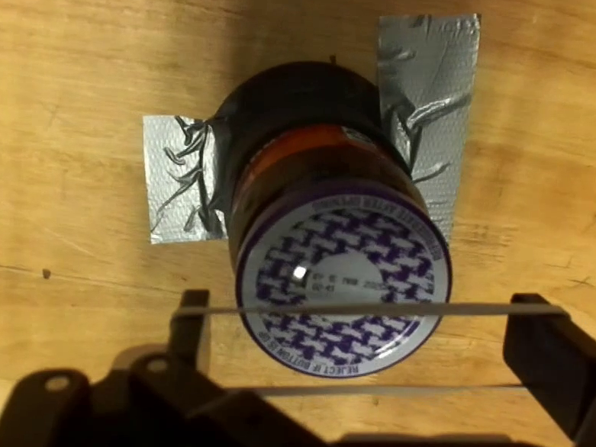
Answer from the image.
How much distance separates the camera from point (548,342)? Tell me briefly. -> 143 millimetres.
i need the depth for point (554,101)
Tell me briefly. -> Approximately 296 millimetres.
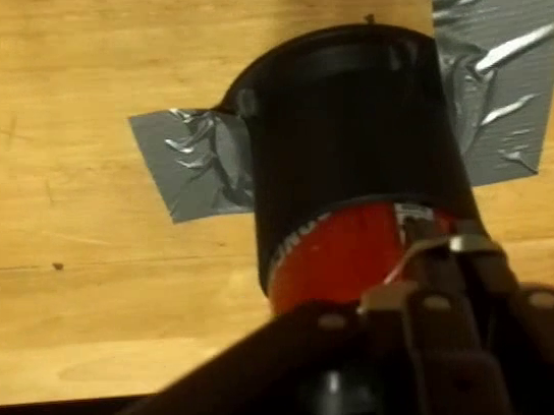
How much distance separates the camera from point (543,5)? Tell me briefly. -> 257 millimetres.
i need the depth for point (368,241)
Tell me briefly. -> Approximately 223 millimetres.
